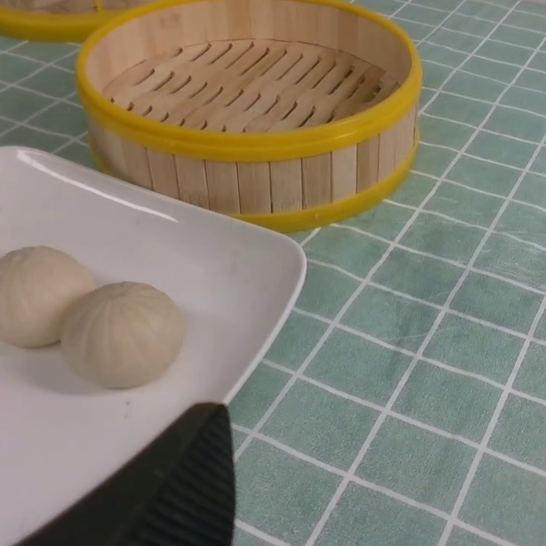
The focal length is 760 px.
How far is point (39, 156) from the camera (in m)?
0.465
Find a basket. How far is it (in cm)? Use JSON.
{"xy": [252, 85], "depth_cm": 55.4}
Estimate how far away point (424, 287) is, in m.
0.430
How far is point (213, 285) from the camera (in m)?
0.412
